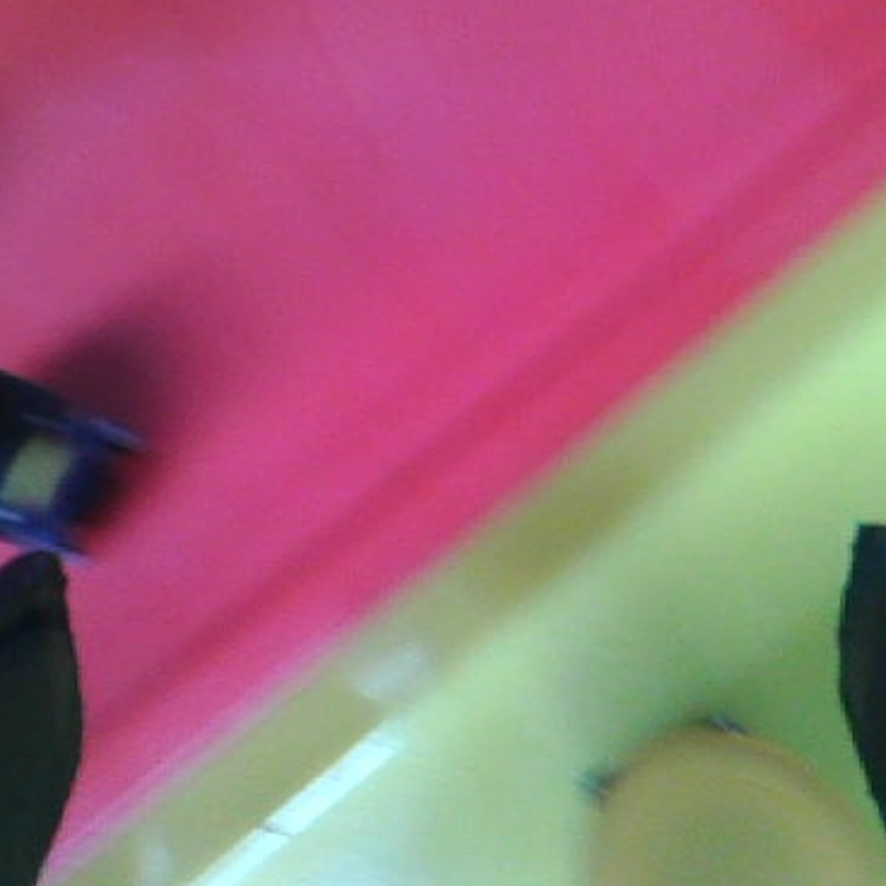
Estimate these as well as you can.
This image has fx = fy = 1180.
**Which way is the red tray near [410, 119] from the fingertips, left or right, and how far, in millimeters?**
left by 13 mm

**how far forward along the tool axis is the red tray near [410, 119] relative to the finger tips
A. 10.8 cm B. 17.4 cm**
B

